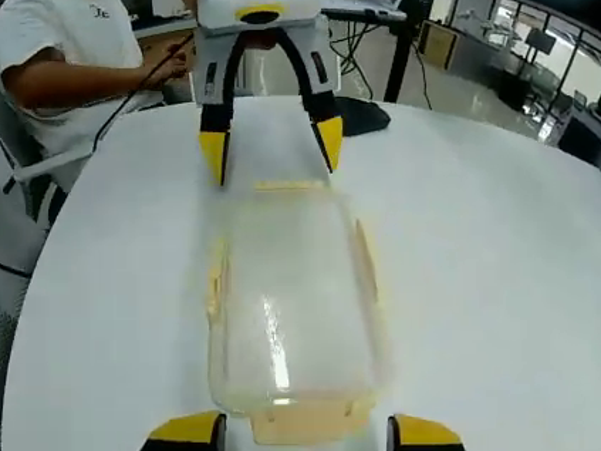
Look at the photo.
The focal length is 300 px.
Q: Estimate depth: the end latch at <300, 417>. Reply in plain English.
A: I'd say 14.0 centimeters.
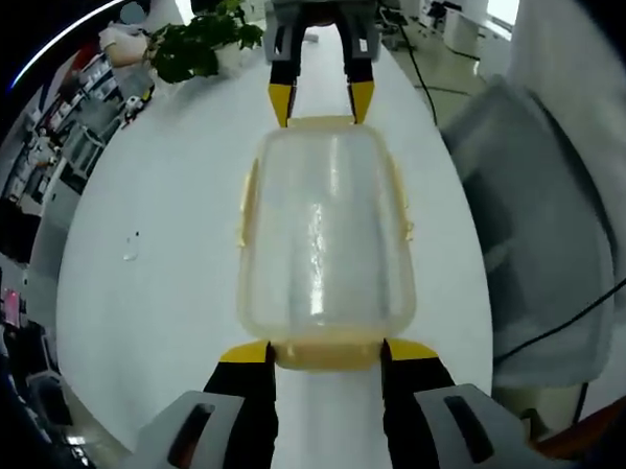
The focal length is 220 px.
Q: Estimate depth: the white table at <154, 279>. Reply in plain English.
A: I'd say 29.8 centimeters.
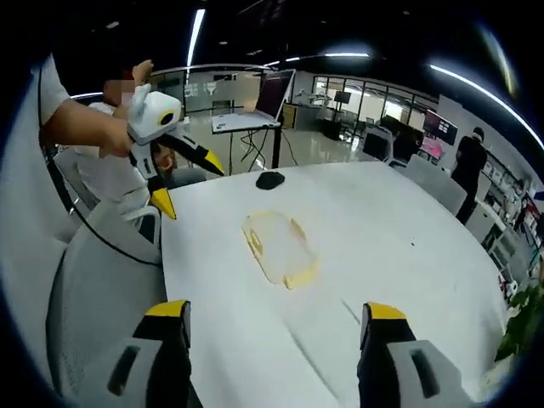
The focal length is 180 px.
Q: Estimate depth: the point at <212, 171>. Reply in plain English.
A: I'd say 28.8 centimeters.
